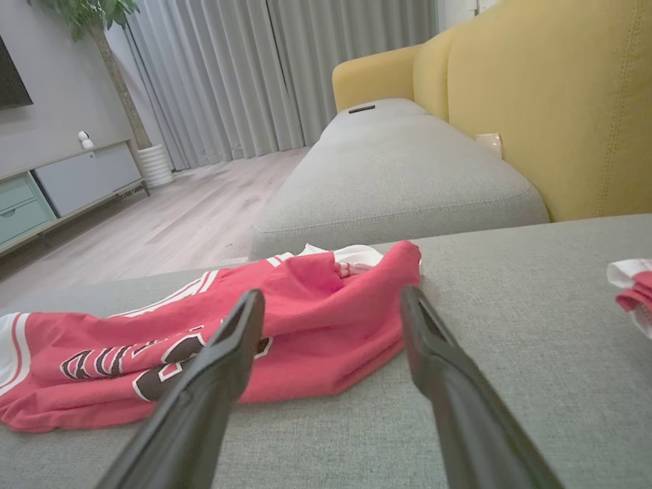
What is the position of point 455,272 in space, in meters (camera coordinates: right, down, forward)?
(0.118, 0.025, 0.304)

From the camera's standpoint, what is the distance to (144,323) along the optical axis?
11.10 inches

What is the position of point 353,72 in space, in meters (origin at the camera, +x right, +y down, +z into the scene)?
(0.209, -1.314, 2.657)

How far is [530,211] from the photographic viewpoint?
57.0 cm

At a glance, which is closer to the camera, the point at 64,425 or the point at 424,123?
the point at 64,425

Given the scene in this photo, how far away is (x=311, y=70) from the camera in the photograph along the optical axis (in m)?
3.474

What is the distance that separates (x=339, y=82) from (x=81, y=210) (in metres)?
2.104

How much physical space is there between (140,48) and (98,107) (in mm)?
964

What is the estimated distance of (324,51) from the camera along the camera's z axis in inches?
133.45

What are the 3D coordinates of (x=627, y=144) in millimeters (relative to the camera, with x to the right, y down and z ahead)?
(409, -136, 449)

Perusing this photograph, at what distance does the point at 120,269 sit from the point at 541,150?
5.487 feet

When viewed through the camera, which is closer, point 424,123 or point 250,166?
point 424,123

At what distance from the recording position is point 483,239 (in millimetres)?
364

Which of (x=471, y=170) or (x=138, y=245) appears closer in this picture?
(x=471, y=170)

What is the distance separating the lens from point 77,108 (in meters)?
2.829

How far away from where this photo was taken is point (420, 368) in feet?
0.270

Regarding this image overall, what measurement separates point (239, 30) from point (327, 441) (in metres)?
3.980

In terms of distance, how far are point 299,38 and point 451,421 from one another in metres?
3.881

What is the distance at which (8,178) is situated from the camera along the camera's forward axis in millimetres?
1859

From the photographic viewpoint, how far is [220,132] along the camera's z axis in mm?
3837

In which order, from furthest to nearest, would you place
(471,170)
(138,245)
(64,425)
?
(138,245), (471,170), (64,425)

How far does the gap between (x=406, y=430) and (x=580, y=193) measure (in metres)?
0.529

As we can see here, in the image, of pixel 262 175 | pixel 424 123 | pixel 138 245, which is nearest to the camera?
pixel 424 123
